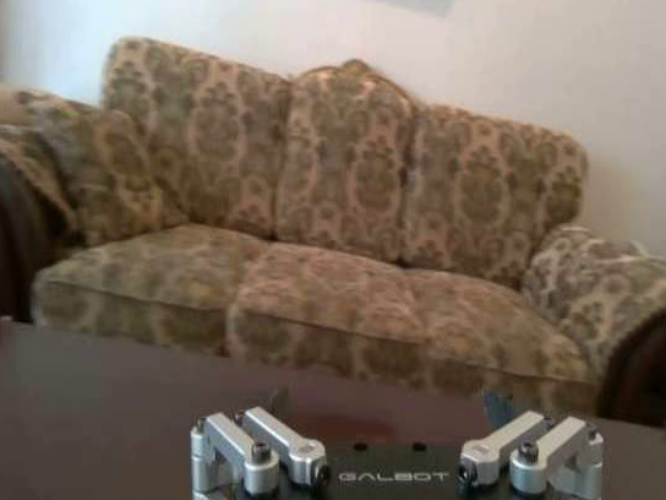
Looking through the camera, the spot at <87, 291> is about 1.1 m away.
As far as I can tell, the spot at <445, 32> is 1.9 m from the camera.
The range from the camera to the spot at <343, 331> is 1.1 m.
The distance between the camera and the spot at <251, 262> comes out to 1.4 m.
In this photo, of the spot at <202, 303> and the spot at <549, 10>, the one closer to the camera is the spot at <202, 303>.
The depth at the spot at <92, 229> is 1.3 m.
